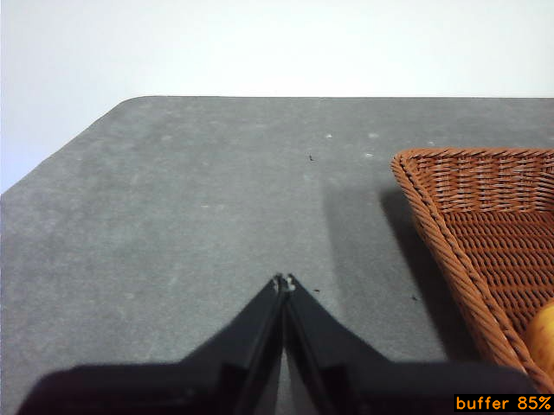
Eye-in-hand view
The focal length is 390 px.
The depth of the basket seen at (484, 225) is 14.4 inches.
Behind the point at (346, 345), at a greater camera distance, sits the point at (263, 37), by 23.0 inches.
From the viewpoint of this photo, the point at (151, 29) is 26.1 inches away.
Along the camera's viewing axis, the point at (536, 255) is 12.8 inches out.
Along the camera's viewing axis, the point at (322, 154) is 19.9 inches out.
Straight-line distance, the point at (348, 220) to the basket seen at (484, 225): 4.9 inches.
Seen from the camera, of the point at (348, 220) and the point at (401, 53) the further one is the point at (401, 53).
